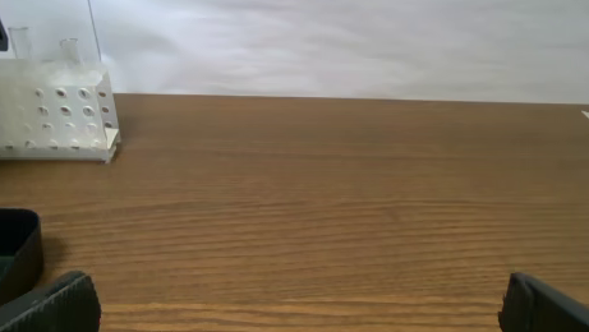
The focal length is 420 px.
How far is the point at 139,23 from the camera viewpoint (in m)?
0.557

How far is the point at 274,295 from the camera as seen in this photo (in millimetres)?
311

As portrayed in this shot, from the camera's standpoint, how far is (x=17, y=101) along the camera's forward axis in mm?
418

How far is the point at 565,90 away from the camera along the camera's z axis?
0.654m

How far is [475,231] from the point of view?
1.270ft

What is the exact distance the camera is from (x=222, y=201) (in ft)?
1.337

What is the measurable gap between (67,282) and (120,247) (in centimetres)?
27.7

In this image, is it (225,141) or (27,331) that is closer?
(27,331)

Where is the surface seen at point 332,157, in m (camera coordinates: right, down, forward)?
(0.045, -0.009, 0.486)

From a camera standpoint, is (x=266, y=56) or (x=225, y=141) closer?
(x=225, y=141)

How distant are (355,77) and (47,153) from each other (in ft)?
1.353

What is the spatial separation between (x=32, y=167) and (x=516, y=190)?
516mm

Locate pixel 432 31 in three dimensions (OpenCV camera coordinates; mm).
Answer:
(196, -191, 589)

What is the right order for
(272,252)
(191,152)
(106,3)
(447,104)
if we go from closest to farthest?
(272,252)
(191,152)
(106,3)
(447,104)

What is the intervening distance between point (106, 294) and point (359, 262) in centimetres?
19.6

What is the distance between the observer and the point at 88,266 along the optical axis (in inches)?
12.83

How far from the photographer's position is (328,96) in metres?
0.634

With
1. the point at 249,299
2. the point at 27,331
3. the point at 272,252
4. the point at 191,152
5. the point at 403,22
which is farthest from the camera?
the point at 403,22

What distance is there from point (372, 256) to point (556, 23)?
1.595 ft

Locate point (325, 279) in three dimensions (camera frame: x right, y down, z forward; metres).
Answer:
(0.024, 0.089, 0.328)

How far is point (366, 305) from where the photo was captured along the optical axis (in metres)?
0.307

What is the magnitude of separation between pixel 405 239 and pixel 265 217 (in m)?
0.129

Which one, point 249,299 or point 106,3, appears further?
point 106,3
